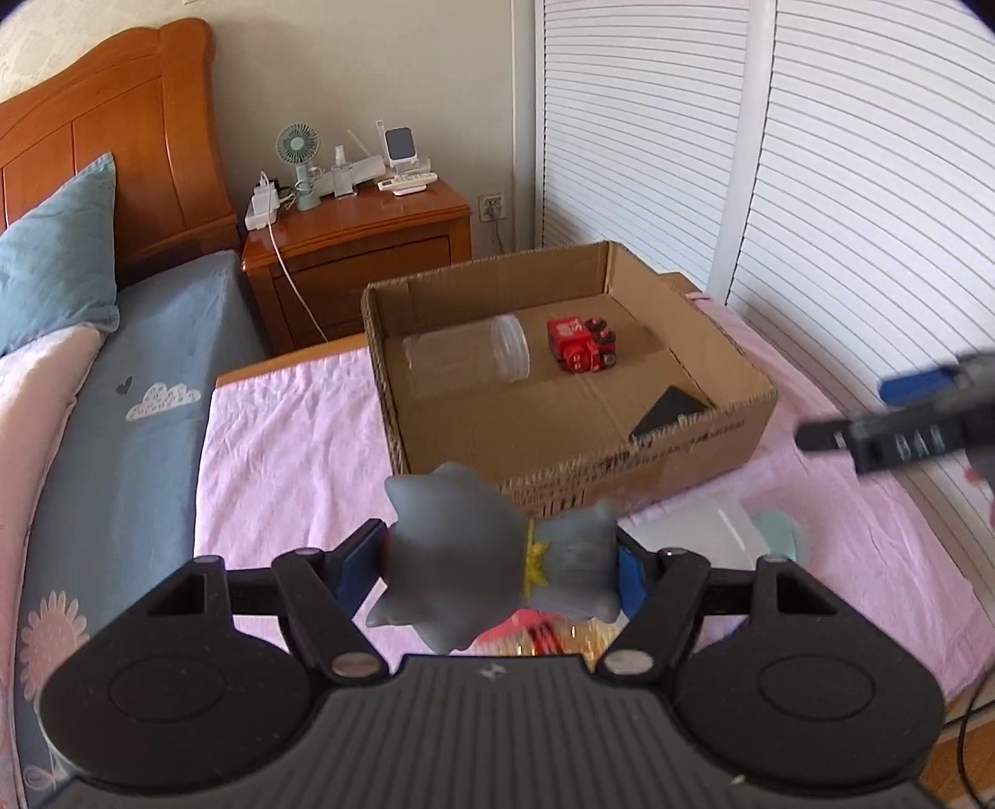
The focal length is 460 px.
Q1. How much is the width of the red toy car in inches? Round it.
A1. 2 in

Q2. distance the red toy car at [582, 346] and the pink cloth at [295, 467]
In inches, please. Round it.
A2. 10 in

